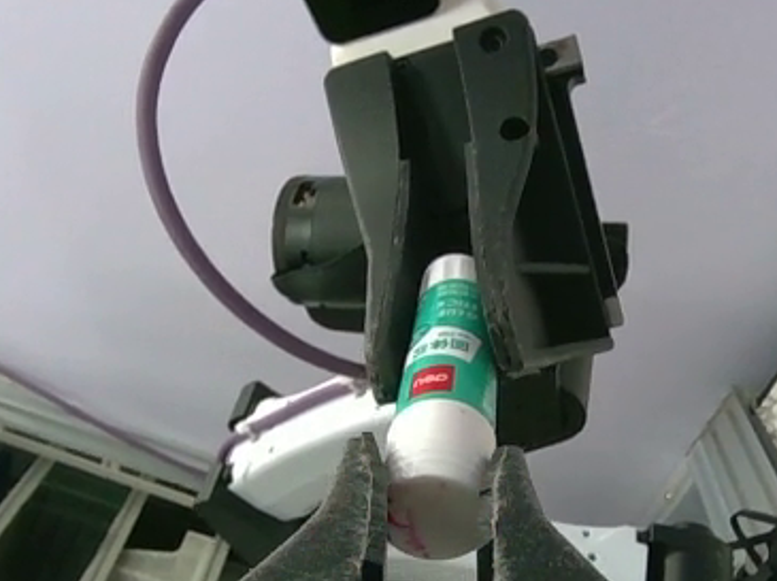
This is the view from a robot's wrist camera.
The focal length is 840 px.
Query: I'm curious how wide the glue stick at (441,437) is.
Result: 0.018 metres
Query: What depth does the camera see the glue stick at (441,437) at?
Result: 0.139 metres
